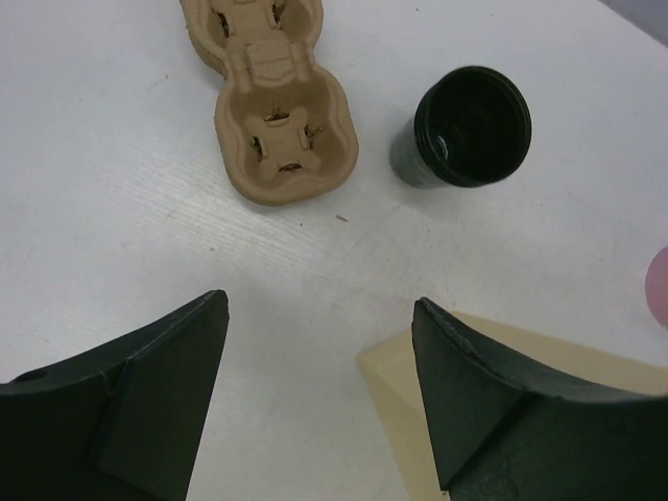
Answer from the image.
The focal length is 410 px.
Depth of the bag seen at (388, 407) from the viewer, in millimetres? Around 408mm
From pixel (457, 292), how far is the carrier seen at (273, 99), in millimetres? Around 259mm
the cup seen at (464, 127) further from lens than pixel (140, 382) Yes
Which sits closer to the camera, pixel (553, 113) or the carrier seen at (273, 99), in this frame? The carrier seen at (273, 99)
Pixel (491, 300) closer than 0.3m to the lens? No
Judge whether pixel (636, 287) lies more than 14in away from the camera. Yes
